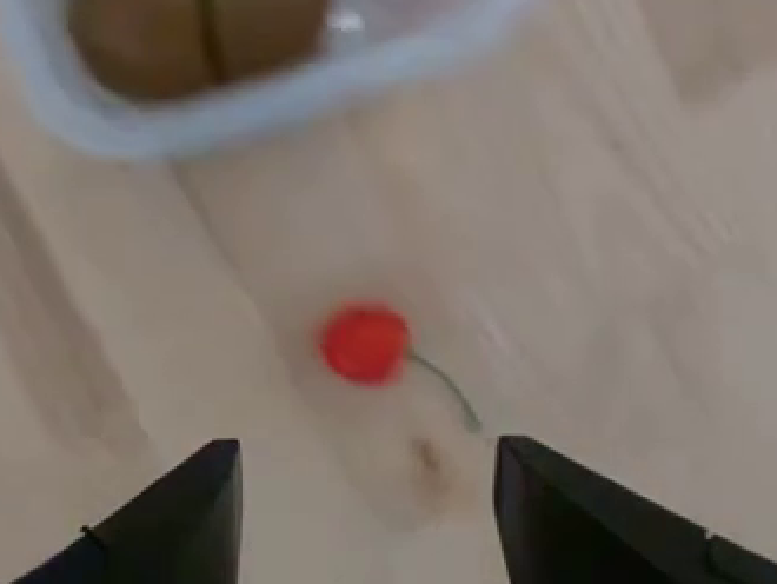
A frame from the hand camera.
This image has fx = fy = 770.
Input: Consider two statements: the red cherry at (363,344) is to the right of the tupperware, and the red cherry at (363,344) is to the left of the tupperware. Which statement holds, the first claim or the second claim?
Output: the first claim
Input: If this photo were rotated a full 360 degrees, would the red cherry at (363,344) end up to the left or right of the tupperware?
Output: right
